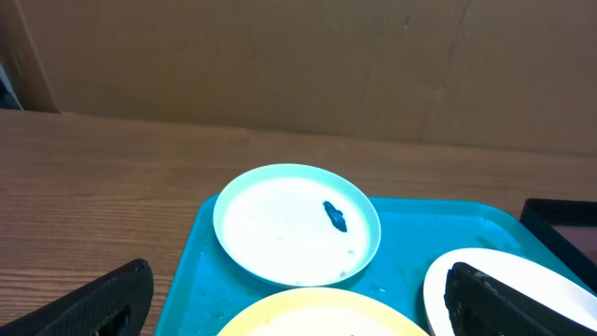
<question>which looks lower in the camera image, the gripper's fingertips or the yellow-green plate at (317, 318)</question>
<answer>the yellow-green plate at (317, 318)</answer>
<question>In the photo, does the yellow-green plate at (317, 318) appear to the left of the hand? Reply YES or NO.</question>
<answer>NO</answer>
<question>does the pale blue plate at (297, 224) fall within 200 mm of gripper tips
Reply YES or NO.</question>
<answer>NO</answer>
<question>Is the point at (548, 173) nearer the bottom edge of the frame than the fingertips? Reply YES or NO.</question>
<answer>NO</answer>
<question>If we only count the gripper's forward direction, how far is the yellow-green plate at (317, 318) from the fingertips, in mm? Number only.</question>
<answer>102</answer>
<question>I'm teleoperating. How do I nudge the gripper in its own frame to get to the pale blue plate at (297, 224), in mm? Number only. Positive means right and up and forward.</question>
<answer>[-4, -141, 217]</answer>
